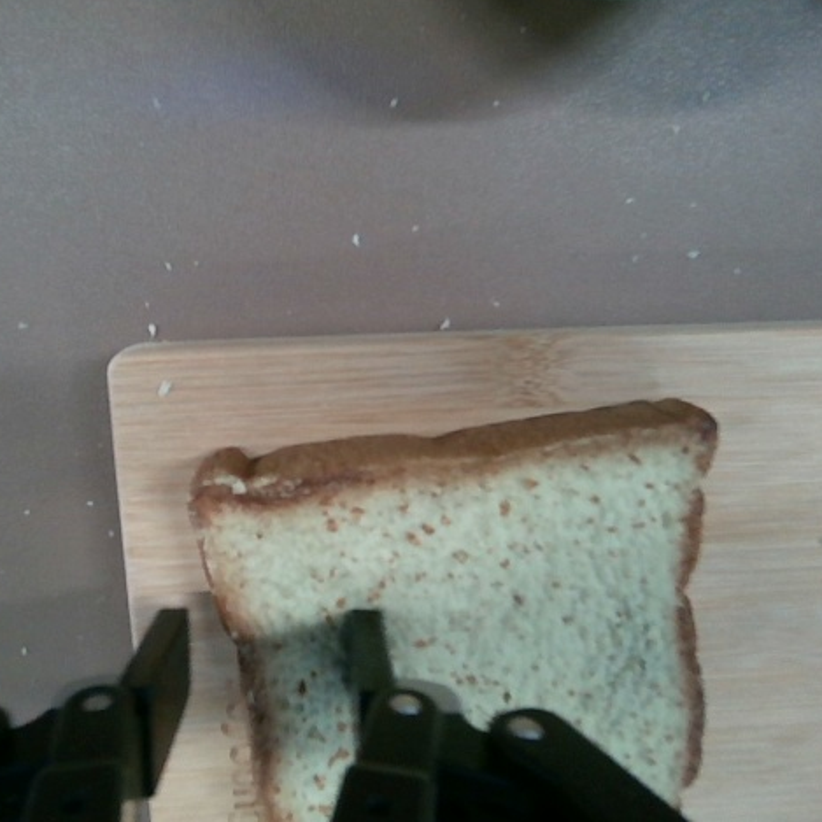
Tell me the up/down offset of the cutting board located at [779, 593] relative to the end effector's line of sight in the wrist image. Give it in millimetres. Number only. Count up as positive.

8

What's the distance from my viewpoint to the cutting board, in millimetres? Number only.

178

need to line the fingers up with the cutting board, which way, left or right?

right

